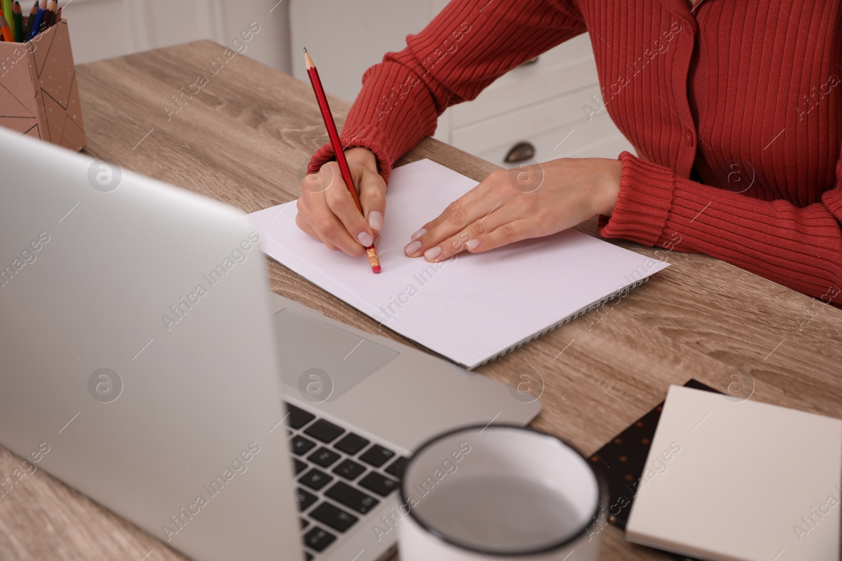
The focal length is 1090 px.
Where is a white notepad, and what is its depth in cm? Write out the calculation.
Location: (460, 284)
Edges: (261, 247), (662, 267)
Span in the image = √((662 - 261)² + (267 - 247)²) = 401 px
Physical span ≈ 30.4 cm
Distance = focal length · physical span / span in the image = 1090 · 30.4 / 401 = 82.6 cm
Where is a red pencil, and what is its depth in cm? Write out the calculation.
Location: (338, 147)
Edges: (306, 50), (378, 272)
Span in the image = √((378 - 306)² + (272 - 50)²) = 233 px
Physical span ≈ 19.0 cm
Distance = focal length · physical span / span in the image = 1090 · 19.0 / 233 = 88.9 cm
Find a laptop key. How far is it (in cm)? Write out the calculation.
Location: (351, 497)
Edges: (328, 489), (374, 506)
Span in the image = √((374 - 328)² + (506 - 489)²) = 49 px
Physical span ≈ 2.8 cm
Distance = focal length · physical span / span in the image = 1090 · 2.8 / 49 = 62.3 cm
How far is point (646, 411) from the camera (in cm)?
70.7
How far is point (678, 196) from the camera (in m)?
0.895
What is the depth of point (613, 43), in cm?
108.3
